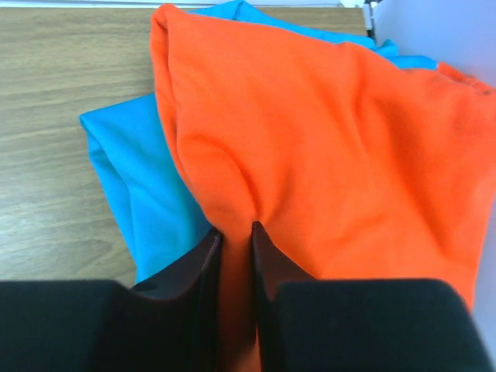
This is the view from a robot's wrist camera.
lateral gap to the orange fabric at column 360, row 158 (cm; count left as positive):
-7.3
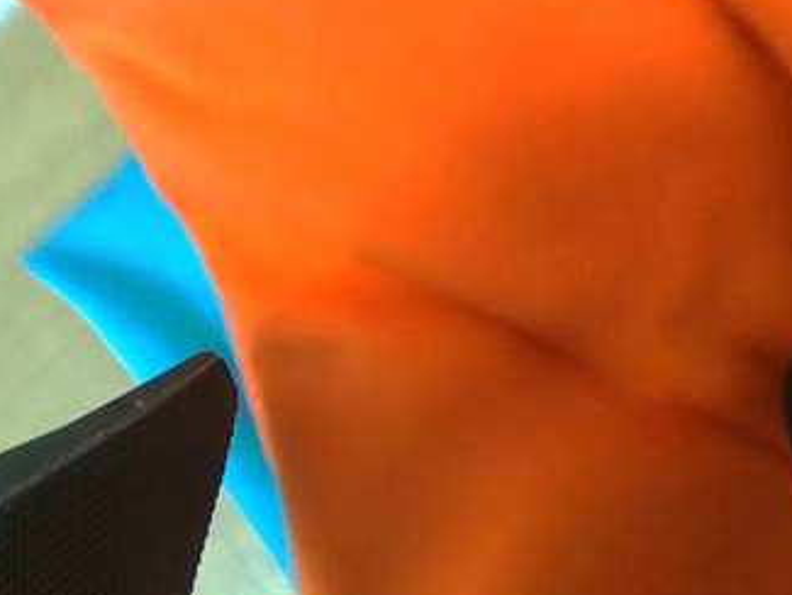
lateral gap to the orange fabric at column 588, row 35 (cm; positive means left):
-1.3
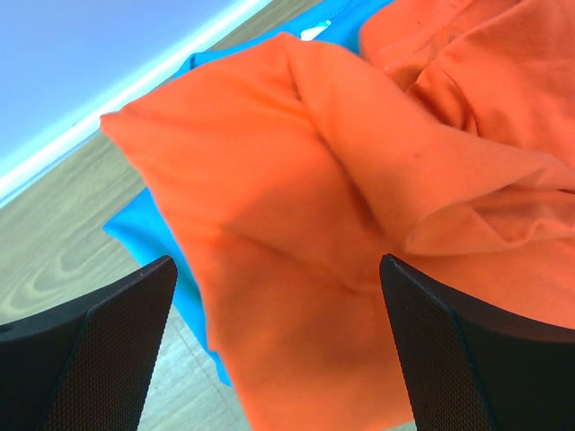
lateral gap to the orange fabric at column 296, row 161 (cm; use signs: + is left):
-1.0
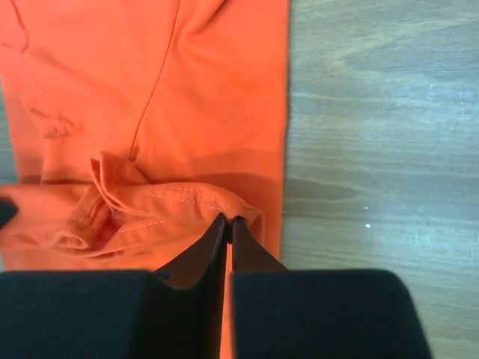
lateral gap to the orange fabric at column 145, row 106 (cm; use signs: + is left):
5.4
